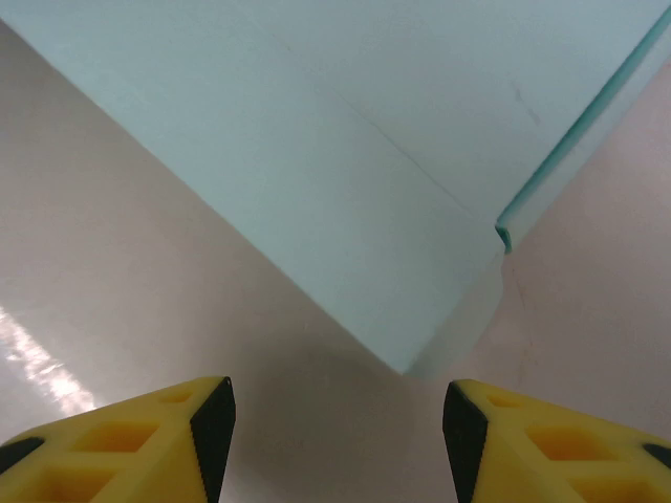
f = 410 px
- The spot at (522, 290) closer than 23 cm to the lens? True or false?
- true
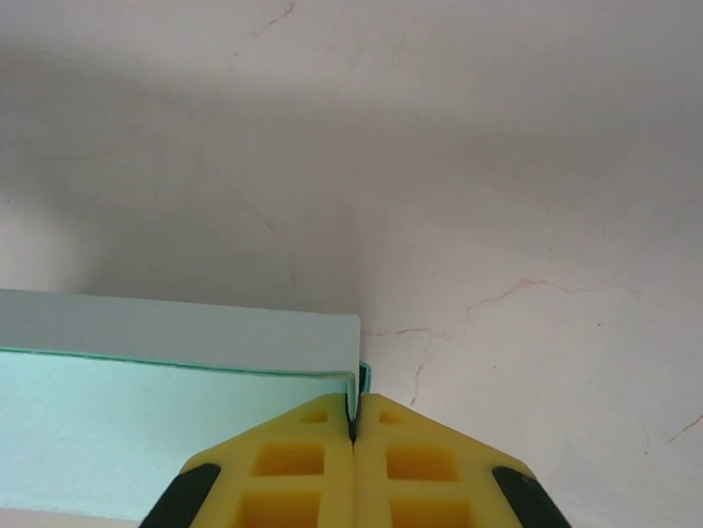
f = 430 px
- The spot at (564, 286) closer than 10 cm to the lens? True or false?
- false
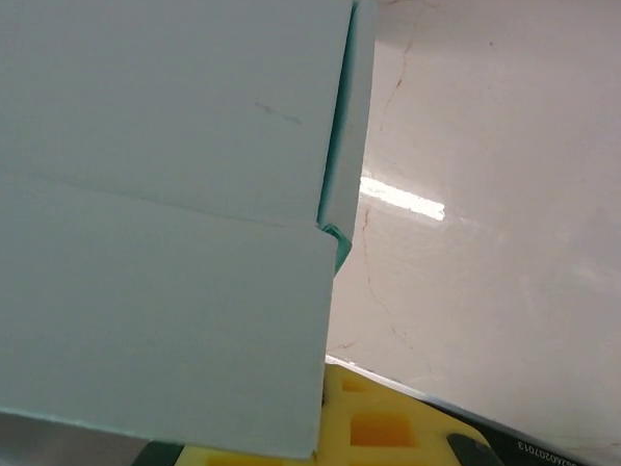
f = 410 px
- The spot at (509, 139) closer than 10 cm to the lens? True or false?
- false
